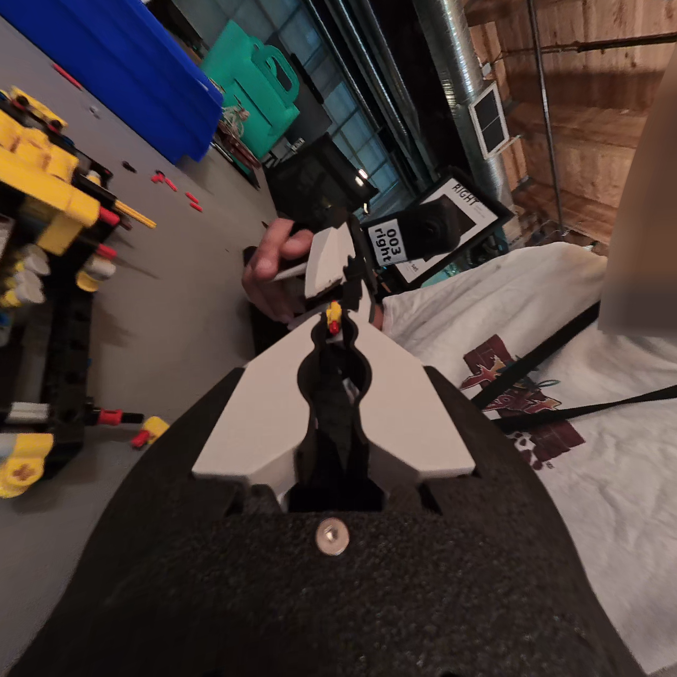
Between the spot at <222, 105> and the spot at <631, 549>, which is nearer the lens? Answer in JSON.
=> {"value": "spot at <631, 549>"}
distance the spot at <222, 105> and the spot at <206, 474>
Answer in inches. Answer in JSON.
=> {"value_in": 53.0}
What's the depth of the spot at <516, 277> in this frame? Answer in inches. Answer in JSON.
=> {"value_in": 14.9}
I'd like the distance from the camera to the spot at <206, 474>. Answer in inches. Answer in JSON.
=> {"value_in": 2.5}
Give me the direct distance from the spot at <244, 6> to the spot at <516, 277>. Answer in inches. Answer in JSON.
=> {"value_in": 290.1}
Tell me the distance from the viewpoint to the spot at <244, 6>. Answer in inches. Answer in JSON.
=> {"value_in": 190.5}
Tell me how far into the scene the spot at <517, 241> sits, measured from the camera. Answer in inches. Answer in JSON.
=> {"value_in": 188.3}
